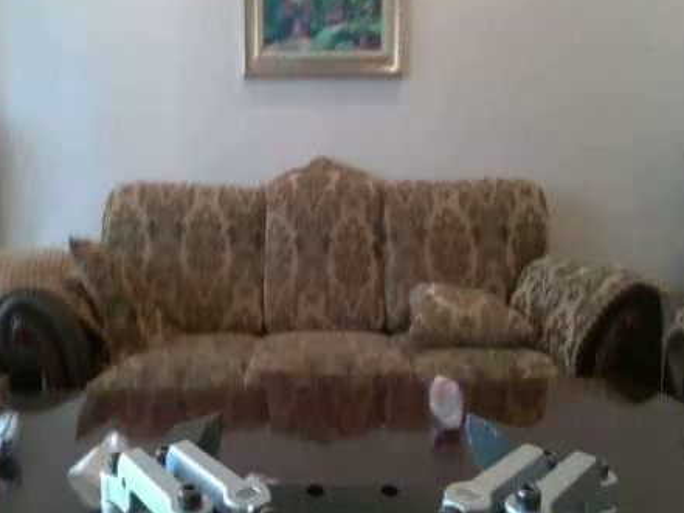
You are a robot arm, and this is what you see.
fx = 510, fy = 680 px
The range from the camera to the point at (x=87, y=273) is 69 inches.
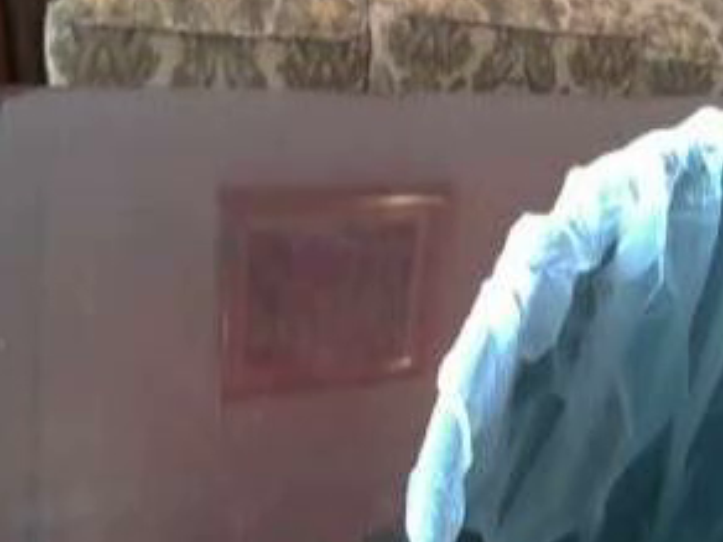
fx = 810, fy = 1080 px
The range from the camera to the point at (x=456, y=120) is 40 inches.
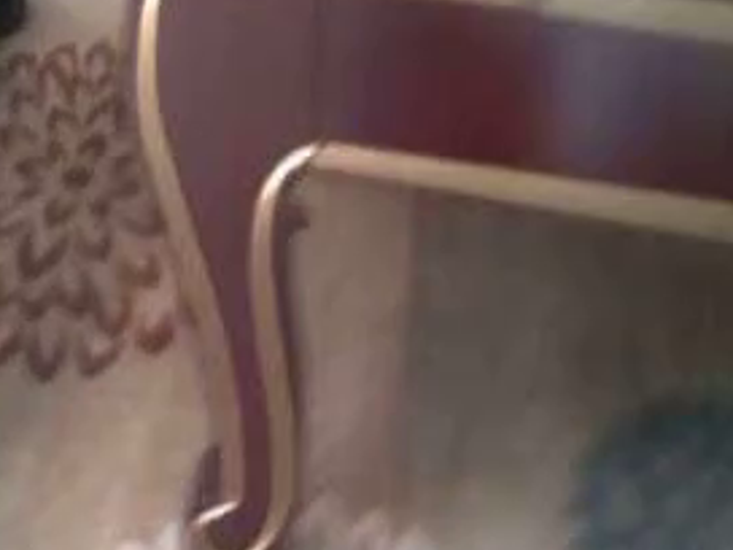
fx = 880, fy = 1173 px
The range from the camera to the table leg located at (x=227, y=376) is 25 inches.
